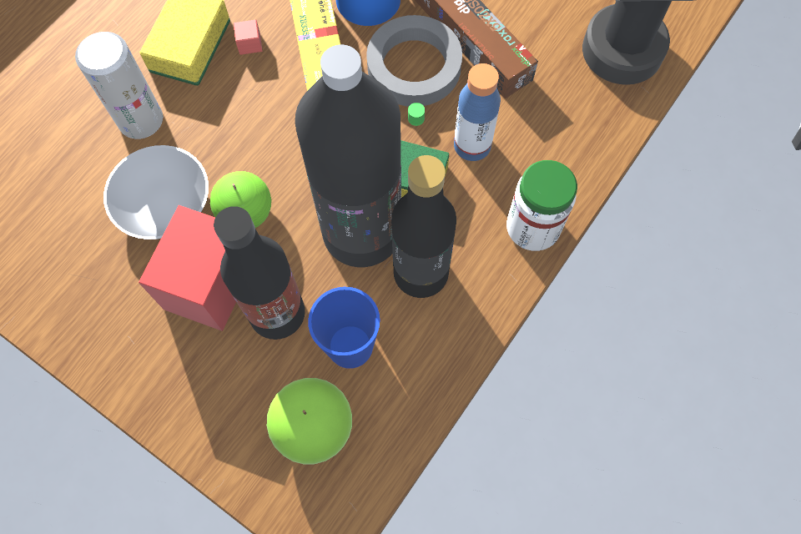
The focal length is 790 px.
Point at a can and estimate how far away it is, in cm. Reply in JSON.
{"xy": [119, 84], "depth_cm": 81.6}
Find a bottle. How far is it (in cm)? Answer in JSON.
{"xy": [423, 230], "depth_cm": 69.7}
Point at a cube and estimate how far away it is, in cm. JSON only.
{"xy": [248, 37], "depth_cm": 93.3}
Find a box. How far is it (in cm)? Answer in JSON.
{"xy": [189, 270], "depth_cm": 76.5}
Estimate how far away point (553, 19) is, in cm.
97.3
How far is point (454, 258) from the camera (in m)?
0.86
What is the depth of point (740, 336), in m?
1.79
